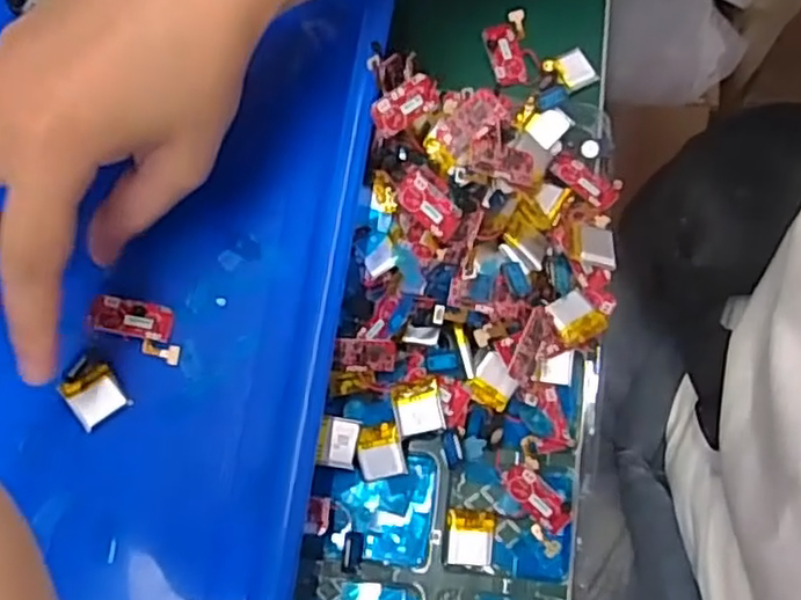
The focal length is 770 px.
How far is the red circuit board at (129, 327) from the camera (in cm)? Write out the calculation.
Endpoints: (90, 309), (180, 349)
True size ≈ 3.8 cm
Apparent size = √((180 − 90)² + (349 − 309)²) = 98 px
Depth = focal length × true size ÷ apparent size = 770 × 3.8 ÷ 98 = 29.9 cm
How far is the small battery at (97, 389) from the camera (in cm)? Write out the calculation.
Endpoints: (80, 359), (118, 414)
True size ≈ 2.5 cm
Apparent size = √((118 − 80)² + (414 − 359)²) = 67 px
Depth = focal length × true size ÷ apparent size = 770 × 2.5 ÷ 67 = 28.7 cm
